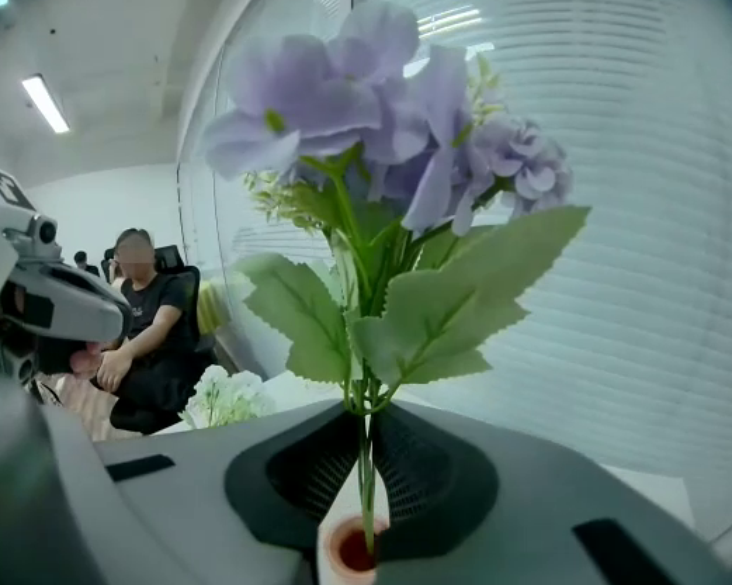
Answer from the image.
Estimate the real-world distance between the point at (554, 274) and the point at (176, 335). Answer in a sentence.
A string stretched from the point at (554, 274) to the point at (176, 335) would measure 1.354 m.
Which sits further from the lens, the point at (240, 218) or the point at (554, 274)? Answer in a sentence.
As for the point at (554, 274) and the point at (240, 218), the farther away is the point at (240, 218).
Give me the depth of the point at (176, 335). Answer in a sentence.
The z-distance from the camera to the point at (176, 335) is 0.841 m.
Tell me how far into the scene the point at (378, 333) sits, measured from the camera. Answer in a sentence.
Looking through the camera, the point at (378, 333) is about 0.080 m away.
